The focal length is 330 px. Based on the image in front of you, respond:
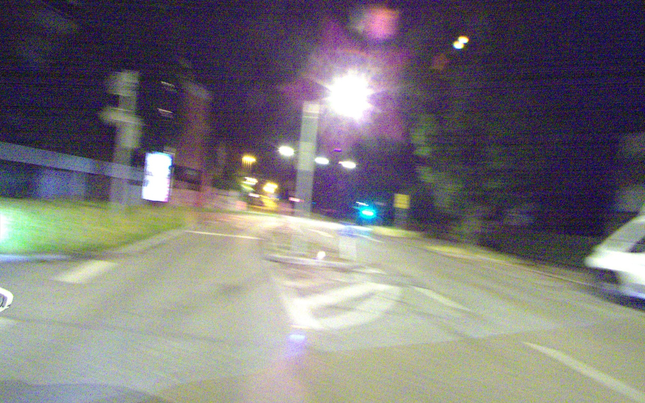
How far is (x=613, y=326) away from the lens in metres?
5.84

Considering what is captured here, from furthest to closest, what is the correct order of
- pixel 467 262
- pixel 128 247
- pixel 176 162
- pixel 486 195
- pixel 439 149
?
1. pixel 176 162
2. pixel 439 149
3. pixel 486 195
4. pixel 467 262
5. pixel 128 247

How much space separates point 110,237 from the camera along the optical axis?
22.7ft

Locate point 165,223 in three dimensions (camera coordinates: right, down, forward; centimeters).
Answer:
(-517, 41, 1078)

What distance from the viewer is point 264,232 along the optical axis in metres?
15.9

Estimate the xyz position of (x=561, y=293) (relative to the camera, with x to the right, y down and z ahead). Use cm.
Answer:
(617, 207, 861)

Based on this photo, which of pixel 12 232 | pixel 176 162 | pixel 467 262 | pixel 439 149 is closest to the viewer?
pixel 12 232

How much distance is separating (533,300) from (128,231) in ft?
30.5

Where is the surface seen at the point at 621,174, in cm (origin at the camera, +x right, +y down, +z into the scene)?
(1789, -208, 1990)

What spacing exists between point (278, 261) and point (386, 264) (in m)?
3.56

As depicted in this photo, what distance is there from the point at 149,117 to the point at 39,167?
14897mm

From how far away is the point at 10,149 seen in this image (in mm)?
21882

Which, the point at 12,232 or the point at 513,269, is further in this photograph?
the point at 513,269

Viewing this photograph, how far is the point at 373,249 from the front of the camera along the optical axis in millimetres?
14104

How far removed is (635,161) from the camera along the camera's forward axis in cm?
2018

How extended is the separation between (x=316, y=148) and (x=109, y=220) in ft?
238

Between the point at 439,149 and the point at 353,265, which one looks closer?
the point at 353,265

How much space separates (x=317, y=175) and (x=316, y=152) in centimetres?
1636

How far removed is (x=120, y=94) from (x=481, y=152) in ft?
48.6

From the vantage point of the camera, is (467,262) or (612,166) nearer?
(467,262)

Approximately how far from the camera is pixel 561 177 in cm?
2377

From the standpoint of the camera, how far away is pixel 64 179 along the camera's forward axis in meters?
27.7

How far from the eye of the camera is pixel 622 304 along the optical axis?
7908 mm
